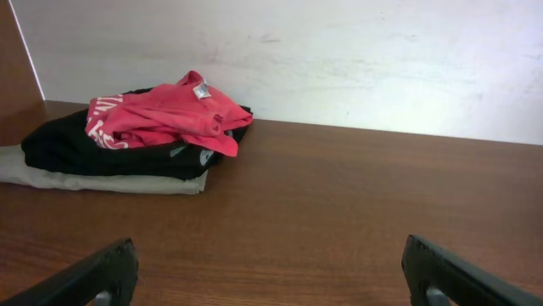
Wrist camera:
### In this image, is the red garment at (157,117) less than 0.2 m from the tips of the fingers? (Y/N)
N

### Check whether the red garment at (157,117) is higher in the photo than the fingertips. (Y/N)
Y

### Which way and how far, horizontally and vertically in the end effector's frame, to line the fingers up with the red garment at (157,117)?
0.167 m left, 0.056 m down

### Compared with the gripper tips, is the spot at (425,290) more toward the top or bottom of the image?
bottom

